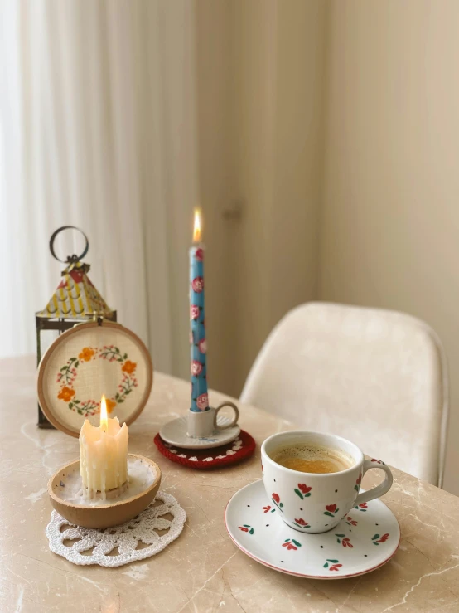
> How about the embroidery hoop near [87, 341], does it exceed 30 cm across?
no
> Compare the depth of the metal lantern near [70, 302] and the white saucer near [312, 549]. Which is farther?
metal lantern
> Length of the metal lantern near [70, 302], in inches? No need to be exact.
9
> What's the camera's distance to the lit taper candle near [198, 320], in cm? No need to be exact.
98
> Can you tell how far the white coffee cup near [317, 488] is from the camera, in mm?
765
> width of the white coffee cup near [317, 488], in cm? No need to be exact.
9
